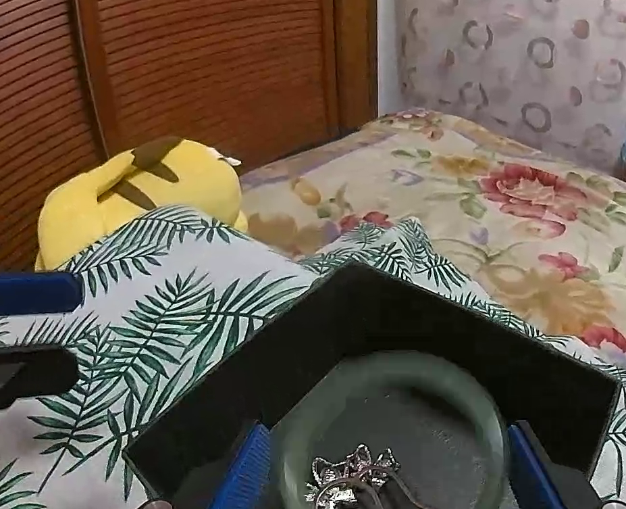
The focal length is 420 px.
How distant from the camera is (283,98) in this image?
1125mm

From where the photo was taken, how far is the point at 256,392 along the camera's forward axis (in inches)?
6.42

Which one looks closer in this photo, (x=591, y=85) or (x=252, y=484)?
(x=252, y=484)

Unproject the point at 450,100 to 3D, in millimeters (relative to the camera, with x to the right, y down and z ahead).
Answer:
(664, -812, 1953)

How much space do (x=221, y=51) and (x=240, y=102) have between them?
0.507 feet

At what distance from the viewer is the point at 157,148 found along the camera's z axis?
0.66 m

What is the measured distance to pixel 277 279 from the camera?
0.27 metres

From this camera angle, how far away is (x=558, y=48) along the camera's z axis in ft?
4.71

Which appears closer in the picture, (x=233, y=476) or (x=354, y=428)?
(x=233, y=476)

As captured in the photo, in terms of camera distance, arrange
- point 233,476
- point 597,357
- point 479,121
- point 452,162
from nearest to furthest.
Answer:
point 233,476 → point 597,357 → point 452,162 → point 479,121

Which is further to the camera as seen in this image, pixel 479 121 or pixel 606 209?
pixel 479 121

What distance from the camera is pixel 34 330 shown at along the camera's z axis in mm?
282

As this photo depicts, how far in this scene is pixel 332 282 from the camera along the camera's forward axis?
0.18 metres

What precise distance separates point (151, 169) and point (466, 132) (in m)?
0.94

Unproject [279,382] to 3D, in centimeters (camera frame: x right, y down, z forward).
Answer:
(-1.5, 5.4, 17.2)

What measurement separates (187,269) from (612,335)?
0.60m

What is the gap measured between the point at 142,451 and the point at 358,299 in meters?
0.11

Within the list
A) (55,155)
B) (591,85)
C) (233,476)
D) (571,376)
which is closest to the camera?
(233,476)

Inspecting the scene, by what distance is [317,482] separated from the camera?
0.15m

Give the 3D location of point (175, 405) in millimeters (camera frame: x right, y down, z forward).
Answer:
(-50, 51, 135)

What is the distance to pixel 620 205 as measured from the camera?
840 mm

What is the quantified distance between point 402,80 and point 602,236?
1626mm

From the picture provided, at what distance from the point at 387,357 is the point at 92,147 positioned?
908mm
